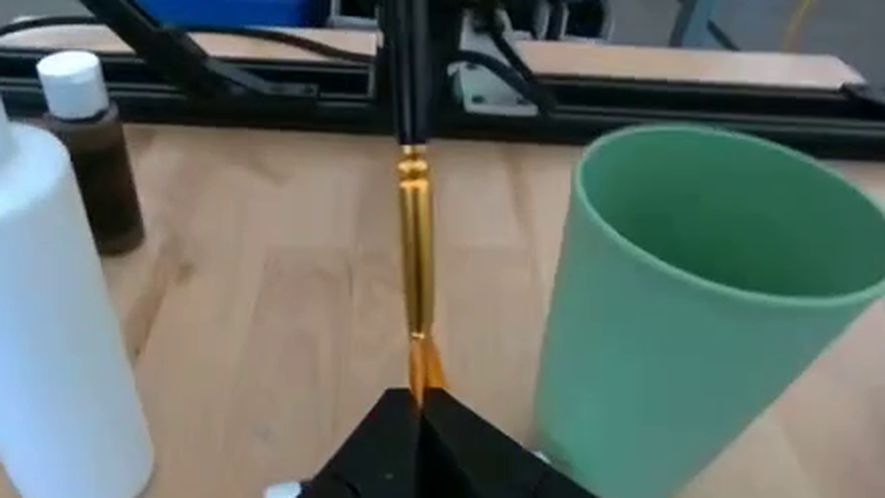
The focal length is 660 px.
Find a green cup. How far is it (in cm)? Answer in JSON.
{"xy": [732, 251], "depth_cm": 21.4}
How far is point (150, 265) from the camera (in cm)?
34.2
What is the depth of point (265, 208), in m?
0.382
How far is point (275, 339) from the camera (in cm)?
30.5
